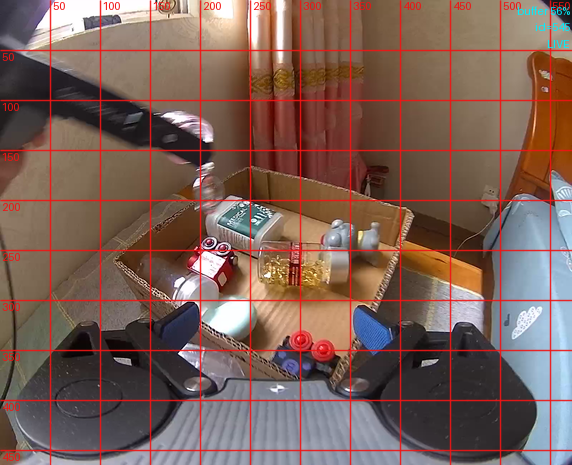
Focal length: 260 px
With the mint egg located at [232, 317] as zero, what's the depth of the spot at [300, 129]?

Roughly 40.3 centimetres farther from the camera.

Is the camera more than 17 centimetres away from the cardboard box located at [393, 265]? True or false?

true

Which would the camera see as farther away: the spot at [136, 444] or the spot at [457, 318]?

I think the spot at [457, 318].

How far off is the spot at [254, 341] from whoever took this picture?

Approximately 25.0 centimetres.

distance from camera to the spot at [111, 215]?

It's about 40.5 centimetres away.

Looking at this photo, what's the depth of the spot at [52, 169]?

Roughly 27.9 centimetres from the viewpoint.

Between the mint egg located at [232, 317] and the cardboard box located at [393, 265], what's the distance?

About 15.9 centimetres apart.

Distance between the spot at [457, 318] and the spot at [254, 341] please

Roughly 24.0 centimetres.

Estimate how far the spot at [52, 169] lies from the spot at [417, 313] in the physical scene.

I'd say 53.2 centimetres.

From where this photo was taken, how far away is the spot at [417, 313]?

I'd say 27.3 centimetres.

